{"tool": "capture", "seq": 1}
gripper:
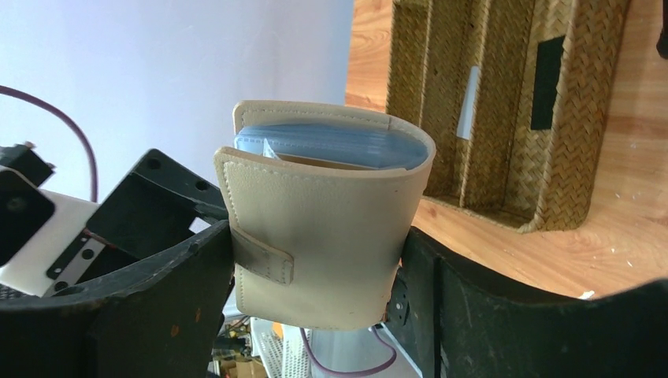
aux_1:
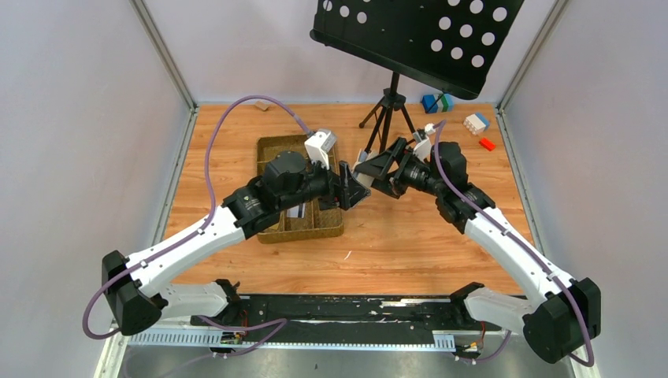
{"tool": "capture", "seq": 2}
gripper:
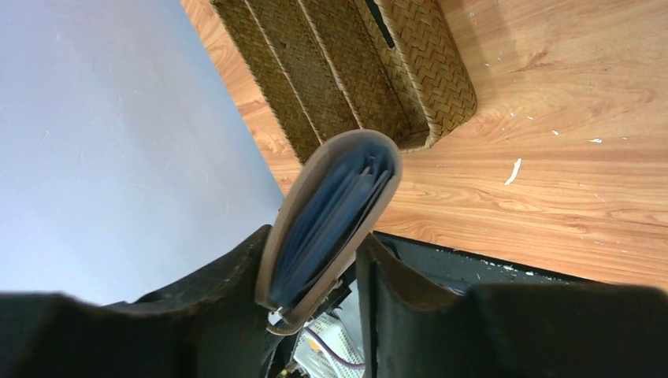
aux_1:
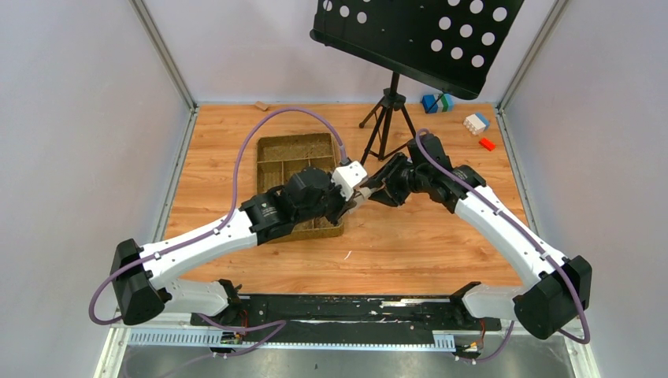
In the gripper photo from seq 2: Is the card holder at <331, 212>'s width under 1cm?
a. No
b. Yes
a
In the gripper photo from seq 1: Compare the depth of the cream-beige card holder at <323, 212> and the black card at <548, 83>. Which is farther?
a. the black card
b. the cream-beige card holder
a
